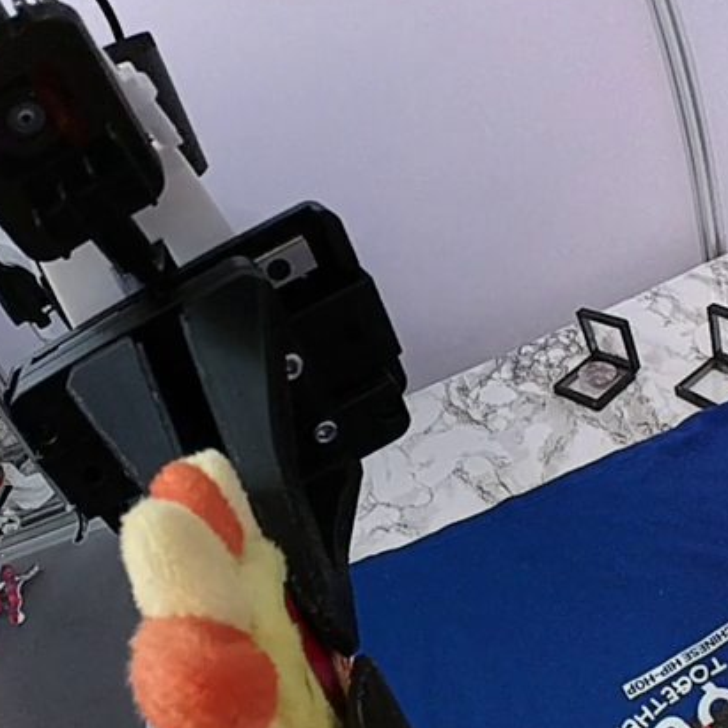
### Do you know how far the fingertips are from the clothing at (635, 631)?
approx. 391mm

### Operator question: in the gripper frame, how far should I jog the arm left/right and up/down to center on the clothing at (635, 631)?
right by 251mm, then down by 235mm

